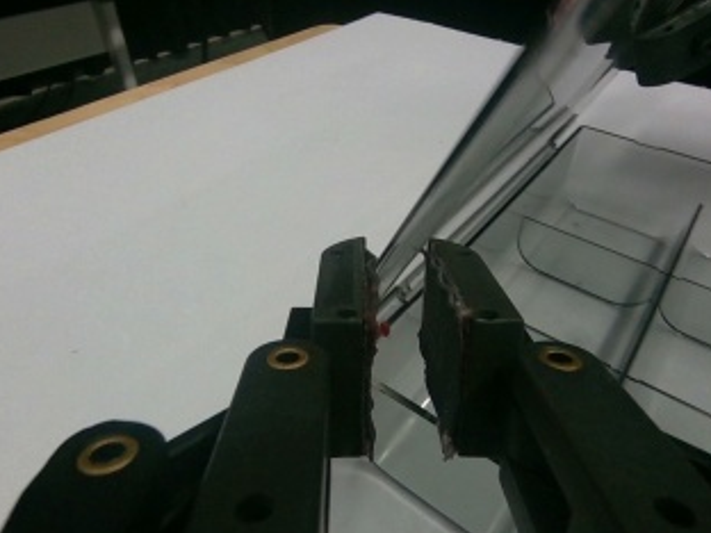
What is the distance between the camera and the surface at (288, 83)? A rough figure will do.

39 centimetres

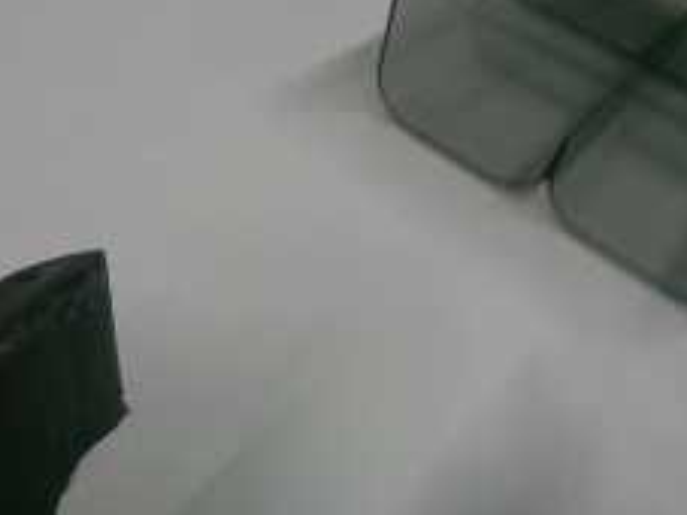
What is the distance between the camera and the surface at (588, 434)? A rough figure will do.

14 centimetres

